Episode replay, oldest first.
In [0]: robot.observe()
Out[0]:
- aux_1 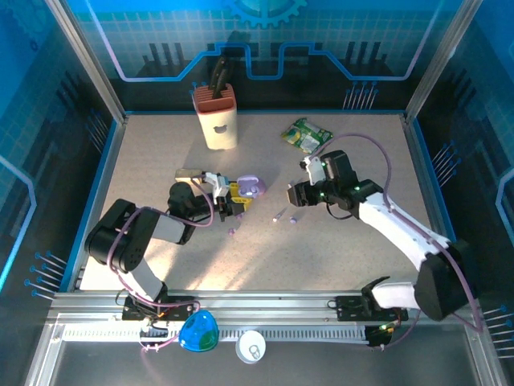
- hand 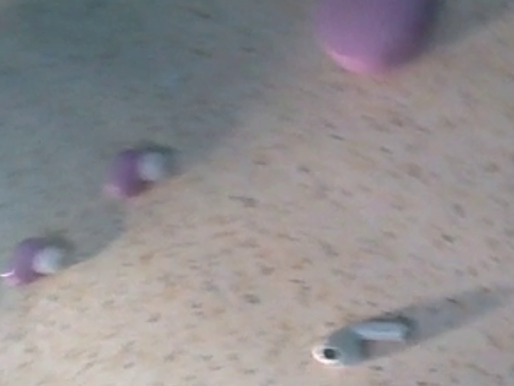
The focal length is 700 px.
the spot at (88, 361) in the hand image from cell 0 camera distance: 30 cm
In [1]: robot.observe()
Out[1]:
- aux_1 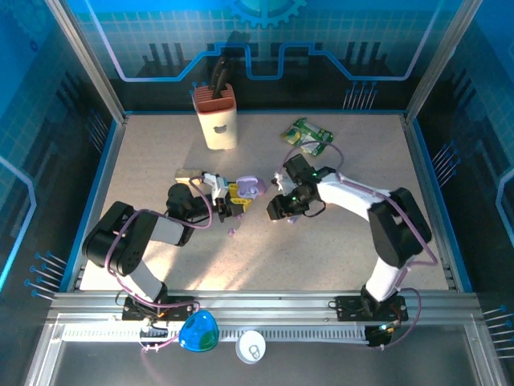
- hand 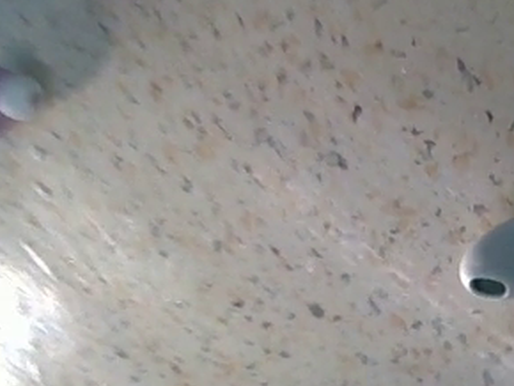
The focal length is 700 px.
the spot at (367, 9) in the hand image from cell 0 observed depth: 24 cm
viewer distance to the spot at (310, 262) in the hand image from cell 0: 26 cm
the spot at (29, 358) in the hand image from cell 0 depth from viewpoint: 31 cm
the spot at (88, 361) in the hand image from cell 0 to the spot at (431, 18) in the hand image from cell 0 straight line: 20 cm
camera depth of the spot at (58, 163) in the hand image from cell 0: 33 cm
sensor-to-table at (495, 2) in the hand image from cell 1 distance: 13 cm
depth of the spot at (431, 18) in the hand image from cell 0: 26 cm
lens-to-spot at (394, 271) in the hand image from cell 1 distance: 15 cm
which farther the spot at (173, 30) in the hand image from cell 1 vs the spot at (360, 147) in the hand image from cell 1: the spot at (173, 30) in the hand image from cell 1
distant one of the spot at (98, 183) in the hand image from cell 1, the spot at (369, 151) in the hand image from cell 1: the spot at (98, 183) in the hand image from cell 1
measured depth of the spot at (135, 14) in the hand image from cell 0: 33 cm
